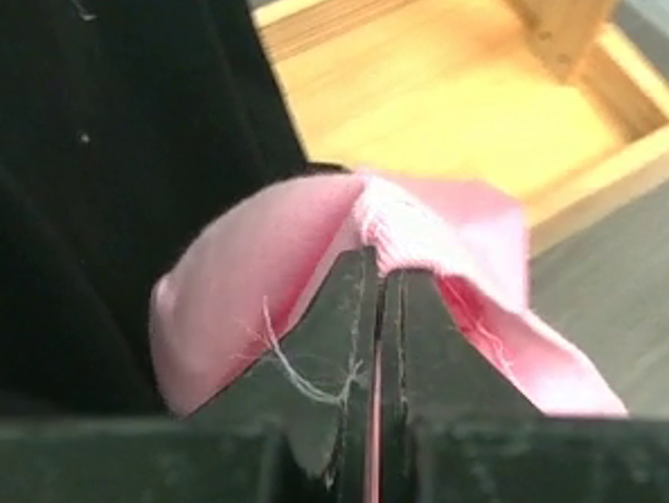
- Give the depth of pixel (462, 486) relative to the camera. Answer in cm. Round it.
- The camera is separated from pixel (462, 486) by 4 centimetres.
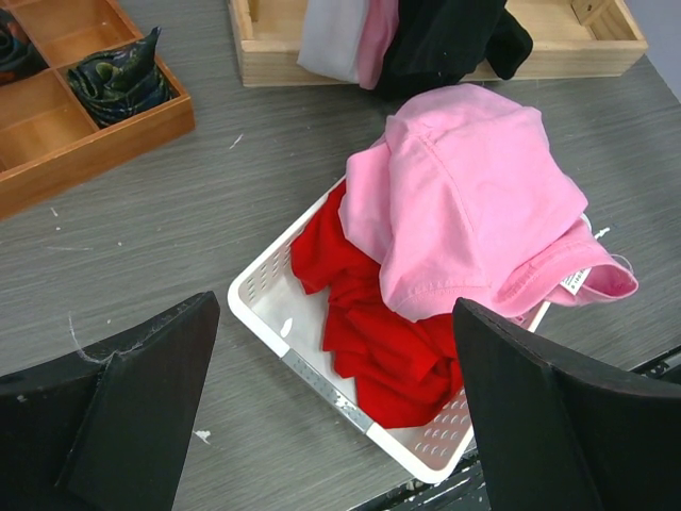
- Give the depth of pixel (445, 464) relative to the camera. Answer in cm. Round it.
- The camera is separated from pixel (445, 464) by 29 centimetres.
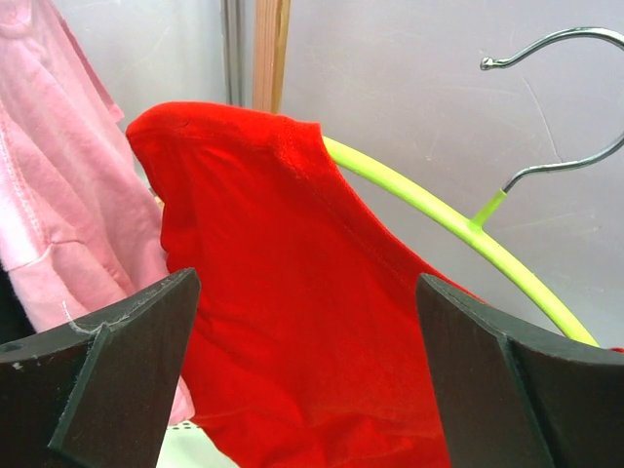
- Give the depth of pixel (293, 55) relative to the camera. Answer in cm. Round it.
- The camera is separated from pixel (293, 55) by 67 centimetres.
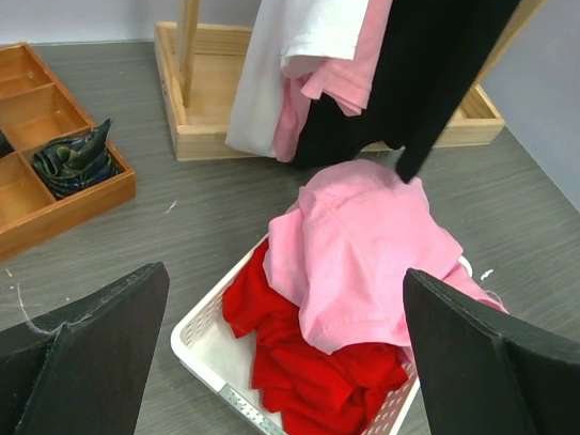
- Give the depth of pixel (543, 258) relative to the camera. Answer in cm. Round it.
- The camera is separated from pixel (543, 258) by 65 centimetres.
